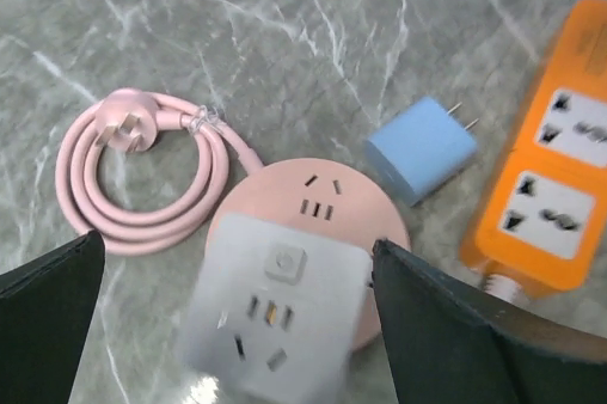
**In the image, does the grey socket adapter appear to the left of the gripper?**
no

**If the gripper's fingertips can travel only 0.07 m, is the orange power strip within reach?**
no

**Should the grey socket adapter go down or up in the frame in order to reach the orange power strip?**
up

